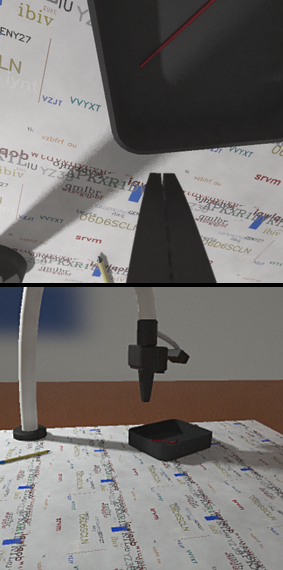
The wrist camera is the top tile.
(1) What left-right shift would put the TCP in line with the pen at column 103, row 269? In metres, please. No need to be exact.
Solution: Close to 0.07 m to the left.
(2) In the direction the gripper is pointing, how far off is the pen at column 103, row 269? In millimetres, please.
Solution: 109 mm ahead.
